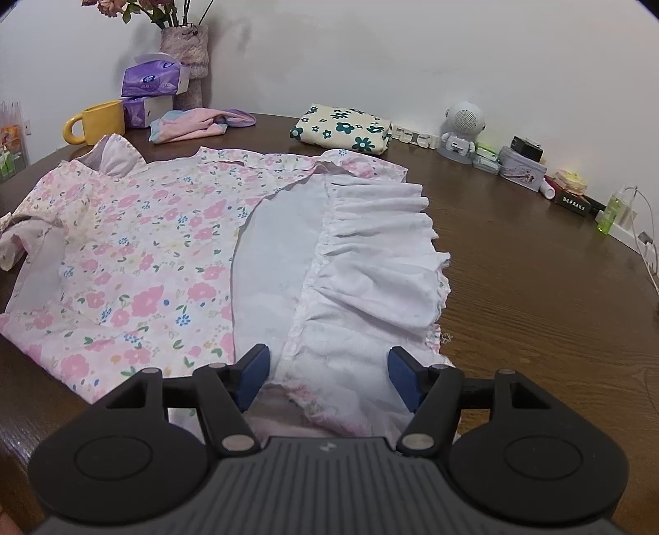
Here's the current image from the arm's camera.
<question>Guess how far the surface at column 532, row 252 is from the lens. No need to be exact.</question>
<answer>~32 cm.</answer>
<question>What is the distance between the camera and the surface at column 145, row 265? No need to be exact.</question>
<answer>~21 cm.</answer>
<question>hey which is further back, the surface at column 155, row 257 or the surface at column 425, row 98</question>
<answer>The surface at column 425, row 98.</answer>
<question>Estimate the distance from the camera to the surface at column 309, row 188. No need to be exact.</question>
<answer>~32 cm.</answer>
<question>How far off is the surface at column 207, row 115 from whoever took this picture? No need to be exact.</question>
<answer>~48 cm.</answer>
